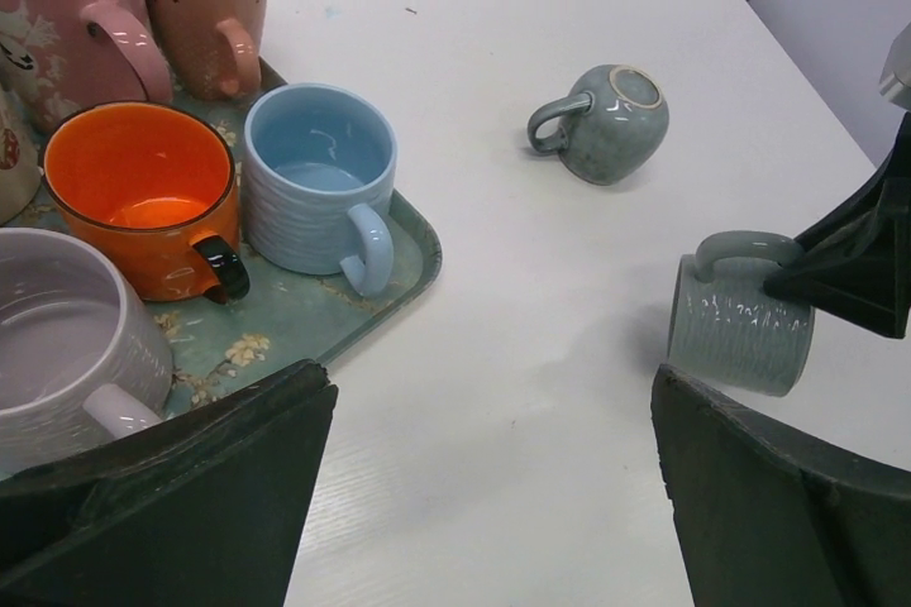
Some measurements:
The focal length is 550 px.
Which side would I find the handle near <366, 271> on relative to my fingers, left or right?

Looks like left.

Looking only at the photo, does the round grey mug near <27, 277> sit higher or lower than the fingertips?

In the photo, the round grey mug near <27, 277> appears higher than the fingertips.

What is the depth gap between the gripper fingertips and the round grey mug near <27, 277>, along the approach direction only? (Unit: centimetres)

Approx. 10.4 centimetres.

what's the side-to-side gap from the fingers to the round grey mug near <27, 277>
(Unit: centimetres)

I'd say 24.2 centimetres left.

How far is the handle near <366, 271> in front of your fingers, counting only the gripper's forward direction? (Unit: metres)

About 0.153 metres.

